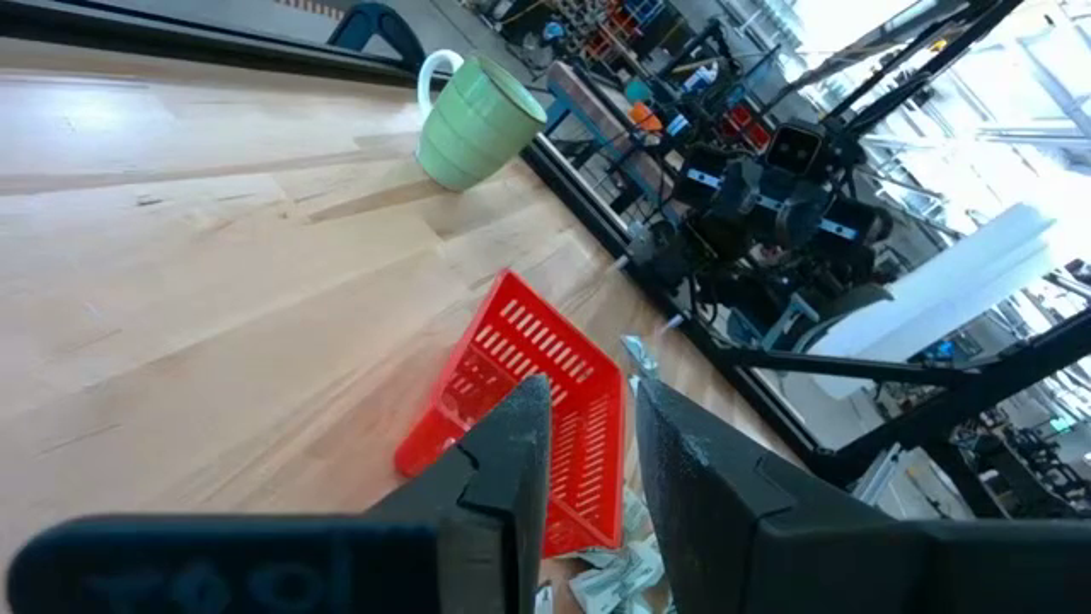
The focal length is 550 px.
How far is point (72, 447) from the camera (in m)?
0.18
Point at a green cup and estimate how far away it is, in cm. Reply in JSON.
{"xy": [486, 116], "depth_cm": 46.6}
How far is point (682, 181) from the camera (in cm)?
58.0
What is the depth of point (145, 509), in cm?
18.5
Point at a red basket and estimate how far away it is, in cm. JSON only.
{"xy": [520, 341], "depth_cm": 38.0}
